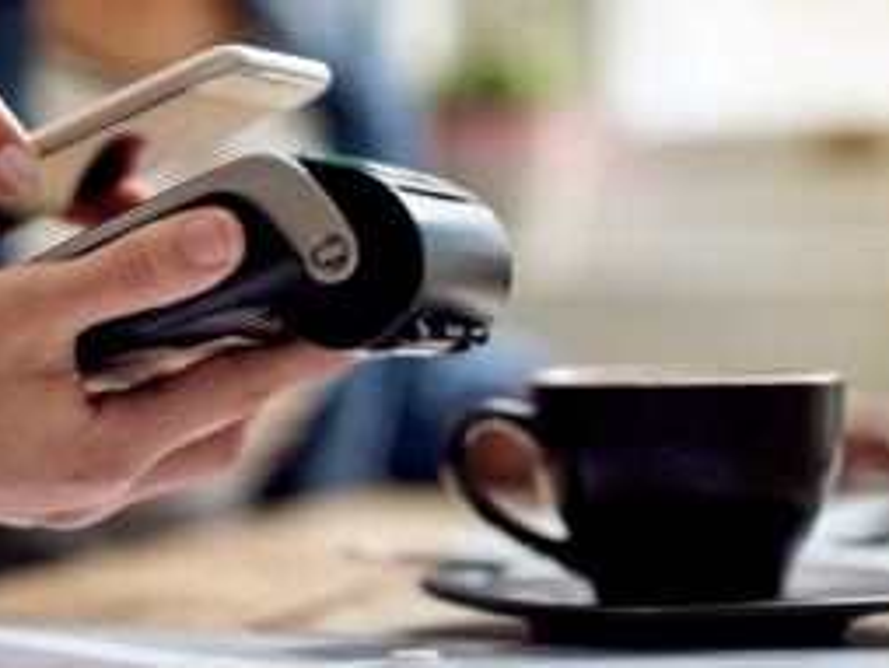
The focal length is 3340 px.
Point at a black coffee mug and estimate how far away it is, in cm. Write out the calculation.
Location: (670, 477)
Endpoints: (442, 470), (834, 477)
Size in pixels = sqrt((834 - 442)^2 + (477 - 470)^2) = 392 px
Real size: about 11.5 cm
Depth = focal length * real size / size in pixels = 3340 * 11.5 / 392 = 98.0 cm
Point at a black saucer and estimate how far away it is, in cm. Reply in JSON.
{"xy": [691, 627], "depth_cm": 95.2}
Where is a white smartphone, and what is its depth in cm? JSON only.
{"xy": [166, 117], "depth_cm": 97.8}
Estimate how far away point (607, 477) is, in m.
0.987
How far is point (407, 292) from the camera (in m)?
0.844
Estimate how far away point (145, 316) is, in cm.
87.0
